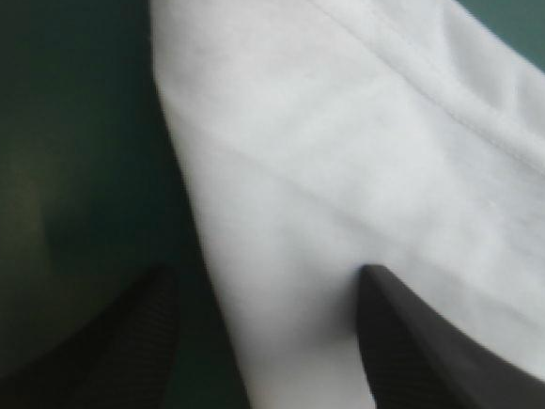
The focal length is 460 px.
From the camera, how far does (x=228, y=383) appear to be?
0.132 m

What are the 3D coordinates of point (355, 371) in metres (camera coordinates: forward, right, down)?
(0.134, 0.023, 0.047)

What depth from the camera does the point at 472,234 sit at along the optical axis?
0.126 m

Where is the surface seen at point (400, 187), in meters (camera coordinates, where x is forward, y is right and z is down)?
(0.120, 0.033, -0.004)

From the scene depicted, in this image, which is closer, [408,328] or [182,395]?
[408,328]

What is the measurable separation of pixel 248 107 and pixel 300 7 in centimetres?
2.6

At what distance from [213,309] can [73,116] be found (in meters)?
0.060

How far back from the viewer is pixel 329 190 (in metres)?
0.117

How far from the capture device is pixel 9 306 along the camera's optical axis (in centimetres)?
11.9

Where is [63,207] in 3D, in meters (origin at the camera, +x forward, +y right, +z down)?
(0.113, -0.051, 0.001)

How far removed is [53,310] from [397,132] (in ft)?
0.322

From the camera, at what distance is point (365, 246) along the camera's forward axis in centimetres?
12.3

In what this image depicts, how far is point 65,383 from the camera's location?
0.229 ft

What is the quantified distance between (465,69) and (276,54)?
0.047 m

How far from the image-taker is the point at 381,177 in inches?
4.65

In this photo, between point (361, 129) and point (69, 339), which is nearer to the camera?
point (69, 339)

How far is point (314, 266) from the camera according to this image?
0.122m

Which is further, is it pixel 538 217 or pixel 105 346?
pixel 538 217

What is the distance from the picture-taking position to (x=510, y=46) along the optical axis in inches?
4.45

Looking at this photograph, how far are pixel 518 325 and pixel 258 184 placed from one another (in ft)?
0.281

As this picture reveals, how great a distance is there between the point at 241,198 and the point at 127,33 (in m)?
0.046
